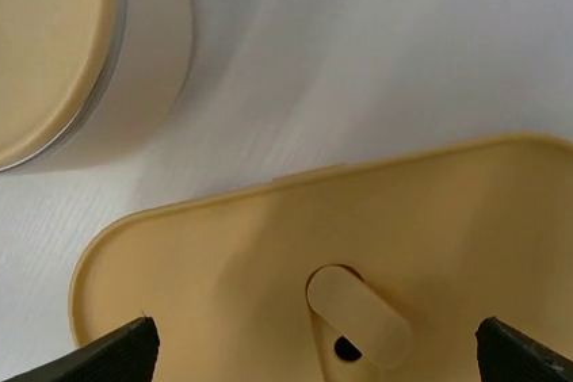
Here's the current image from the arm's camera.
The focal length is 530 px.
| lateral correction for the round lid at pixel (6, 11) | Left |
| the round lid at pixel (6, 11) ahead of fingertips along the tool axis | 70 mm |
